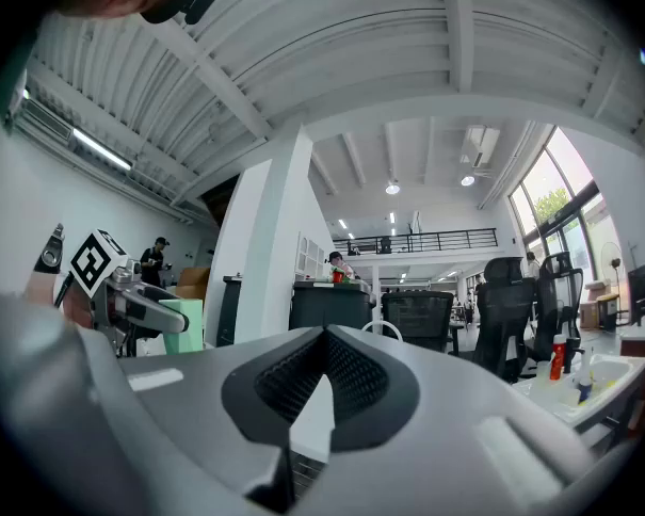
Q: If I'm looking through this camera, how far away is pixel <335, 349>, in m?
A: about 0.094 metres
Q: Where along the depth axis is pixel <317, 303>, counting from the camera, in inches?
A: about 41.6 inches
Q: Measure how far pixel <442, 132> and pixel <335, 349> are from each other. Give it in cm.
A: about 613.4 centimetres
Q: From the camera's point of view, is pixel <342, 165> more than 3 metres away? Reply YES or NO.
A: YES
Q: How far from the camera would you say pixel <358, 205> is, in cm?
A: about 648.4 centimetres
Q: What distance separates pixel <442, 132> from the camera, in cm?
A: about 332.6 centimetres
